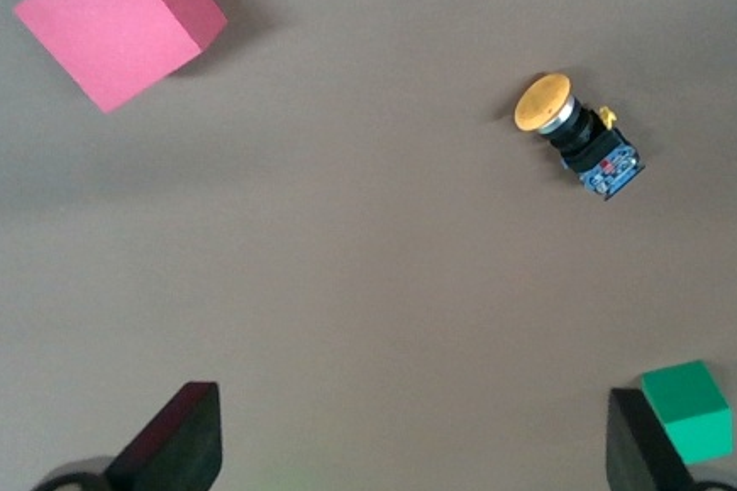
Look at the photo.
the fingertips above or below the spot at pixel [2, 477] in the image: Above
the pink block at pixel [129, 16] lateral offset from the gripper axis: Left by 13.6 centimeters
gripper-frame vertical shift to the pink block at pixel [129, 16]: Up by 12.2 centimeters
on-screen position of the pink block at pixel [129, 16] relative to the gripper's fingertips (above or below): Above
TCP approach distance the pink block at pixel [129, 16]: 13.8 centimeters
